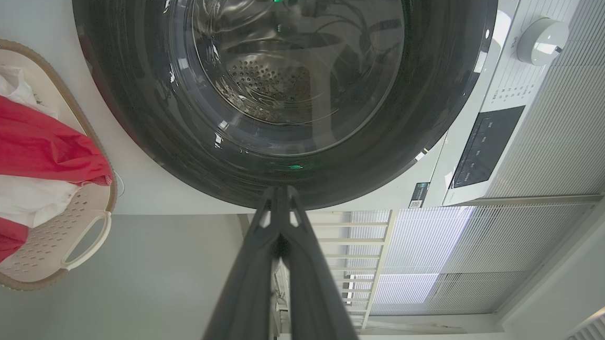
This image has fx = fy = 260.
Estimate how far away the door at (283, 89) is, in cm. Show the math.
Physical size: about 48.6 cm
Edges: (98, 89), (470, 89)
Size in the image = 470 - 98 = 372 px
Depth = focal length * physical size / size in the image = 260 * 48.6 / 372 = 34.0 cm
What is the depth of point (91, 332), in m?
0.594
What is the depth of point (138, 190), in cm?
46.5
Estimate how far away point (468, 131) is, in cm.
36.6
